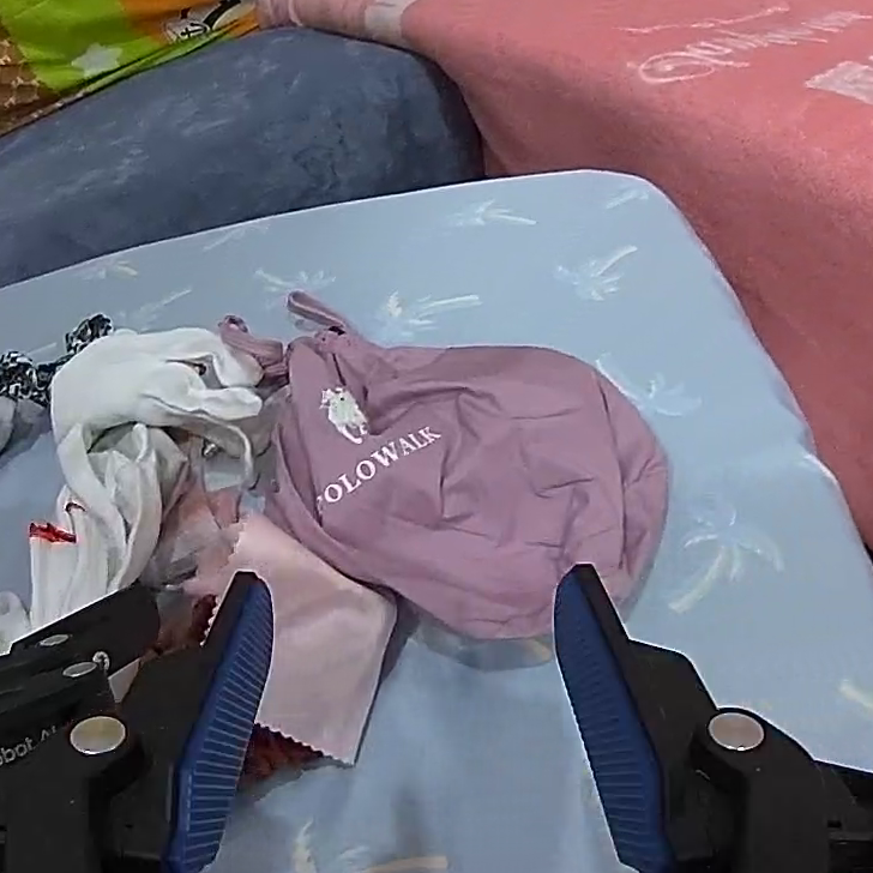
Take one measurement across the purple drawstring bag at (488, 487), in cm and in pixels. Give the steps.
Physical span ≈ 14.1 cm
Edge pixels: (274, 439), (662, 526)
Apparent span = √((662 − 274)² + (526 − 439)²) = 398 px
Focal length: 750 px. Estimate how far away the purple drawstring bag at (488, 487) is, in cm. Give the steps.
Distance = focal length × physical span / apparent span = 750 × 14.1 / 398 = 26.6 cm
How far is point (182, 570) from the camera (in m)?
0.271
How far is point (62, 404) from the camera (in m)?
0.298
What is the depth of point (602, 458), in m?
0.248
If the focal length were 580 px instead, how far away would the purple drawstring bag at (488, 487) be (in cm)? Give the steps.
Distance = focal length × physical span / apparent span = 580 × 14.1 / 398 = 20.5 cm
